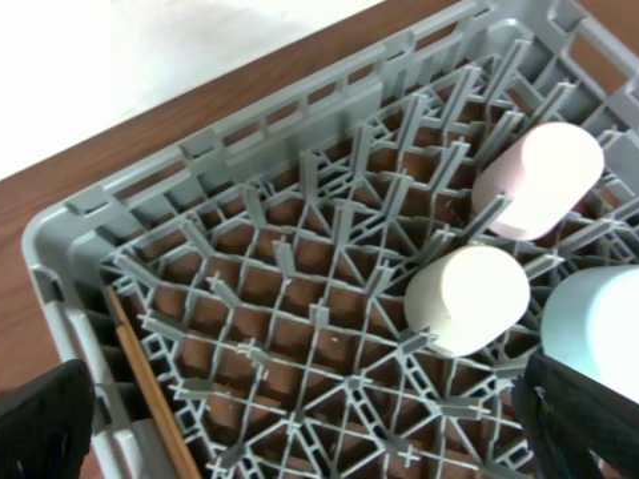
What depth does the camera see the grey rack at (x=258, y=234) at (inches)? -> The depth is 15.7 inches.
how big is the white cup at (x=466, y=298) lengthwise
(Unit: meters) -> Approximately 0.085 meters.
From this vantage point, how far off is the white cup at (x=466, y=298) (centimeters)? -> 27.6 centimeters or so.
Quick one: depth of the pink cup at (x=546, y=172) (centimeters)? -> Depth: 30.7 centimeters.
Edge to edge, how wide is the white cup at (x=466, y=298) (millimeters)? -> It measures about 61 millimeters.
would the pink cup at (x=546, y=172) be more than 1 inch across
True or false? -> True
